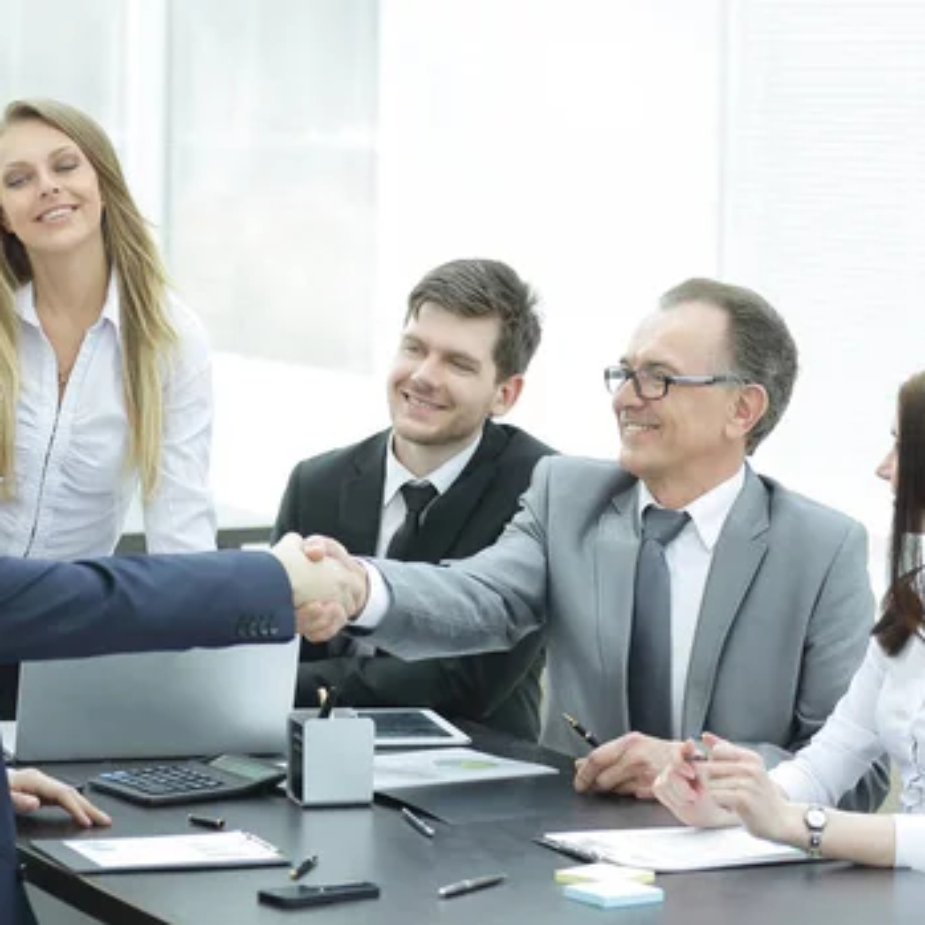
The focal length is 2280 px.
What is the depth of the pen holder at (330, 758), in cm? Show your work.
Endpoints: (339, 710), (338, 807)
Real size: about 12.5 cm
Size in pixels = sqrt((339 - 338)^2 + (807 - 710)^2) = 97 px
Depth = focal length * real size / size in pixels = 2280 * 12.5 / 97 = 293.8 cm
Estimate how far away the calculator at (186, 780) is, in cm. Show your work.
Endpoints: (92, 790), (284, 769)
Real size: about 25.7 cm
Size in pixels = sqrt((284 - 92)^2 + (790 - 769)^2) = 193 px
Depth = focal length * real size / size in pixels = 2280 * 25.7 / 193 = 303.6 cm
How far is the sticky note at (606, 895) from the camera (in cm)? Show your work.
Endpoints: (563, 895), (663, 895)
Real size: about 10.8 cm
Size in pixels = 663 - 563 = 100 px
Depth = focal length * real size / size in pixels = 2280 * 10.8 / 100 = 246.2 cm
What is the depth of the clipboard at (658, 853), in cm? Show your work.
Endpoints: (555, 849), (798, 849)
Real size: about 28.7 cm
Size in pixels = 798 - 555 = 243 px
Depth = focal length * real size / size in pixels = 2280 * 28.7 / 243 = 269.3 cm
